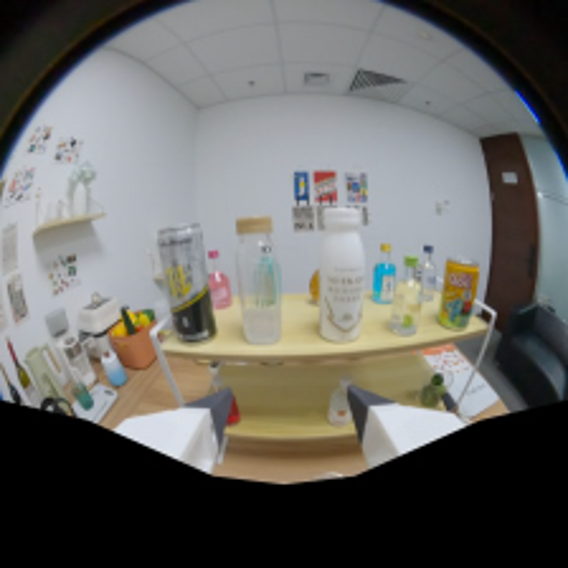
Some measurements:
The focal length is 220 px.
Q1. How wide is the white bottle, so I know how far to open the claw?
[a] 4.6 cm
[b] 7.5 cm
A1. [a]

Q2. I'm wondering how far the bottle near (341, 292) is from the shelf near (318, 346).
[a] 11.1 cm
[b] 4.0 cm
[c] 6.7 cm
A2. [c]

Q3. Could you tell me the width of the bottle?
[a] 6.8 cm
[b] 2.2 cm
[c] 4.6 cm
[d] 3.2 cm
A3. [c]

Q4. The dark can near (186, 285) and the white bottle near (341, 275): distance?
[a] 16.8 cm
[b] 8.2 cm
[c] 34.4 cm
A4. [a]

